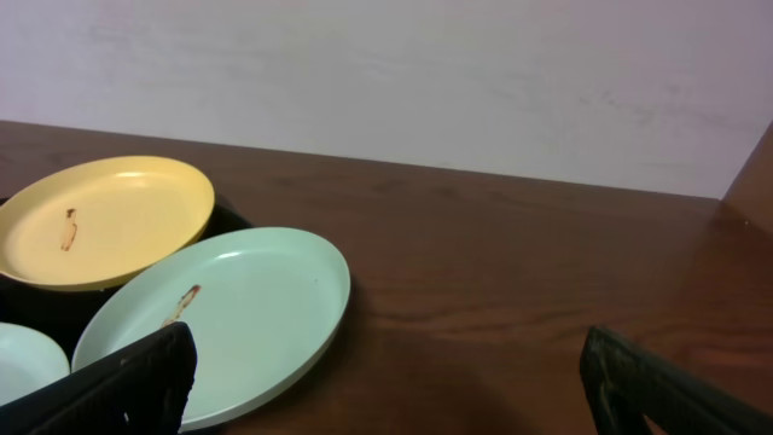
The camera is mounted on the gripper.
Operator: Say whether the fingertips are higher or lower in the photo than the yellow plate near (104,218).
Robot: lower
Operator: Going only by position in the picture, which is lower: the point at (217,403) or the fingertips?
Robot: the point at (217,403)
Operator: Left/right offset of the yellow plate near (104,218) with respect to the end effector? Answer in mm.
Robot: 276 millimetres to the left
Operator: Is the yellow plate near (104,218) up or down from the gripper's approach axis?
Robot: down
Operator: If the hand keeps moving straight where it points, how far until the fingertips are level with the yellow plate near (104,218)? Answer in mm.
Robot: about 273 millimetres
